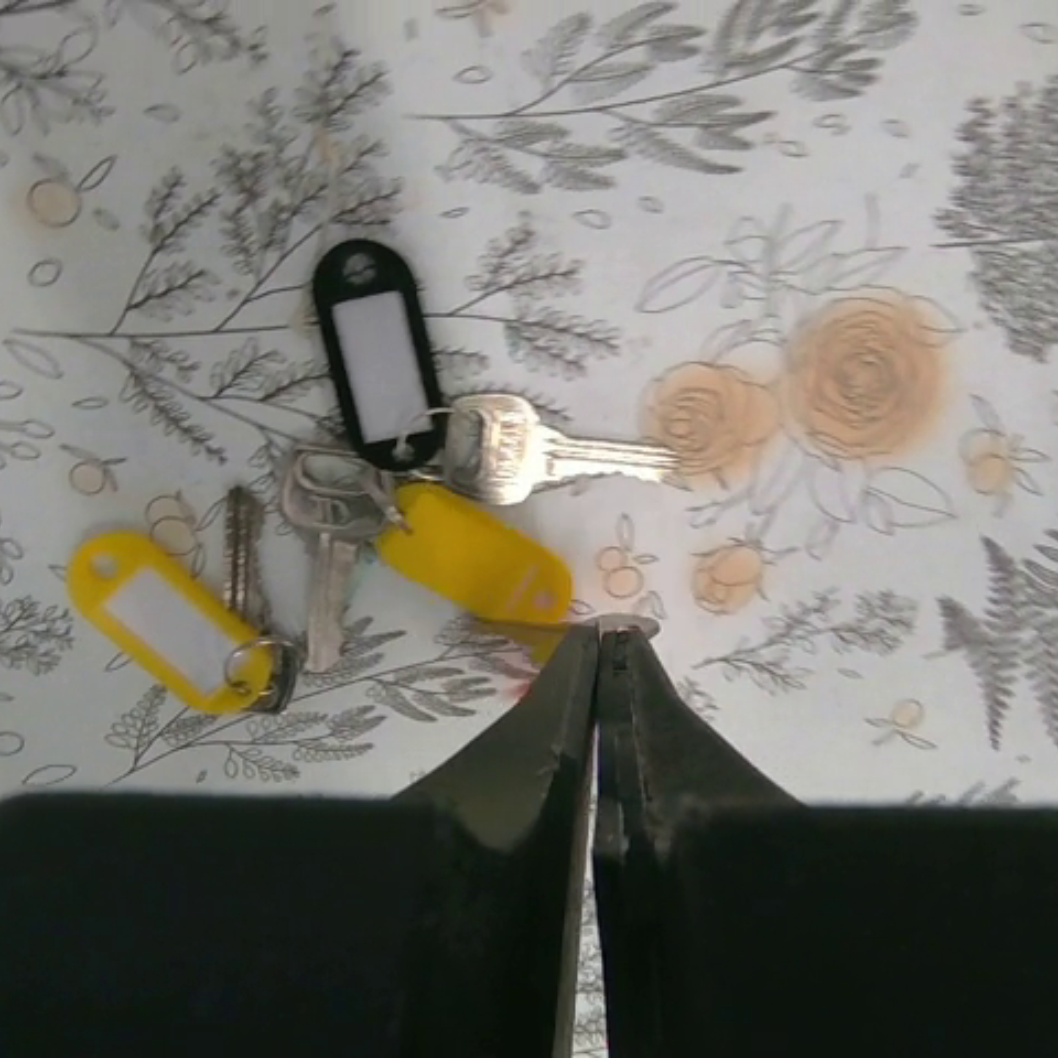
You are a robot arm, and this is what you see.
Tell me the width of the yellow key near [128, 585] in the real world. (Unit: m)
0.022 meters
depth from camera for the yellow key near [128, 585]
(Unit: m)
0.183 meters
